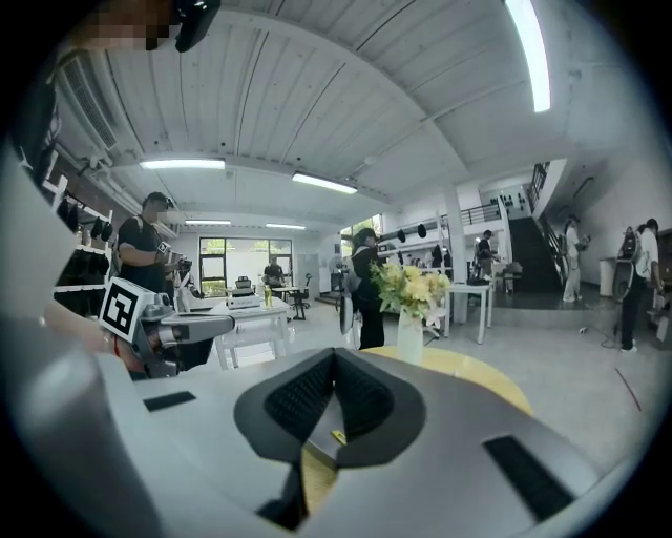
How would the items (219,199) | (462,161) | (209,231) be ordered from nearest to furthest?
(462,161) < (219,199) < (209,231)

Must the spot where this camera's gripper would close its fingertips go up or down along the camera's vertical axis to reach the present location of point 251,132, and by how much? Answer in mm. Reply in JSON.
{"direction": "up", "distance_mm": 1915}

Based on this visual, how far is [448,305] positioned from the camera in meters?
2.001

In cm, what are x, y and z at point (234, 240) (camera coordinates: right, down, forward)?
(-357.1, -98.6, 479.4)

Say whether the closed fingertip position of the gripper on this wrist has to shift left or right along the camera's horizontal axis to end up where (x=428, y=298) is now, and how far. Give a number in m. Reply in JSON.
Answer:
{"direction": "right", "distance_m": 0.229}

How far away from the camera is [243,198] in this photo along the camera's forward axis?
129.09 inches

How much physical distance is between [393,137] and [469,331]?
131.02 inches

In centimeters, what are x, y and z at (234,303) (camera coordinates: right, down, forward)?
(-85.4, 28.3, 114.2)

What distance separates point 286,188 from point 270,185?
0.356 meters

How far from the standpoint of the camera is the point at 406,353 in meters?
0.387

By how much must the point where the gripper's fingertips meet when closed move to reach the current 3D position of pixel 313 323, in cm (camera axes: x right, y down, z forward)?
(-56.7, 119.2, 335.5)

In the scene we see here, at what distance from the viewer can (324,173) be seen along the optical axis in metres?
2.823

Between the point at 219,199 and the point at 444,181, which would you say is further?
the point at 219,199

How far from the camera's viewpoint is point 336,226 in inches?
202.70

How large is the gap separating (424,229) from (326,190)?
7.589ft

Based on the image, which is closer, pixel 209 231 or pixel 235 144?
pixel 235 144

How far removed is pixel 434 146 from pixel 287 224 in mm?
4221

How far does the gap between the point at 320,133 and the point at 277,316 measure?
2397 mm

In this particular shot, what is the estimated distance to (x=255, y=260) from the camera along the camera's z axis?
203.06 inches

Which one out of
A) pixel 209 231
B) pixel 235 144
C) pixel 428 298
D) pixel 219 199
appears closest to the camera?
pixel 428 298

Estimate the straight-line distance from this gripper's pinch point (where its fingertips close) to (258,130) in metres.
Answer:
2.659

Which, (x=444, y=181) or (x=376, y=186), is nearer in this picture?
(x=444, y=181)

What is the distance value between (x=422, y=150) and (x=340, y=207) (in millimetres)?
2656

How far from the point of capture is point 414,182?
3139 millimetres

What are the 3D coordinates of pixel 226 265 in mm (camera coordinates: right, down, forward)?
(-3815, -117, 4686)

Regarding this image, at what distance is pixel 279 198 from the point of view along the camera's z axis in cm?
354.5

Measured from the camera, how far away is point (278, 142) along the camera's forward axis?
1.873m
